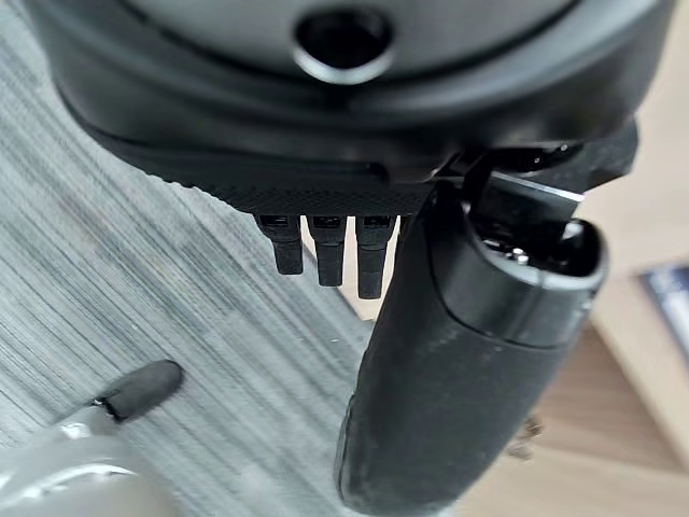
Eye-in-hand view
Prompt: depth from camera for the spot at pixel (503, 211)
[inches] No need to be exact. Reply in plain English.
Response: Close to 2 inches.

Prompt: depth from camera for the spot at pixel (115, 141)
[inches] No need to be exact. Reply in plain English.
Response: Close to 2 inches.

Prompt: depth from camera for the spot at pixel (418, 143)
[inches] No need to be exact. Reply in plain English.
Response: Close to 2 inches.

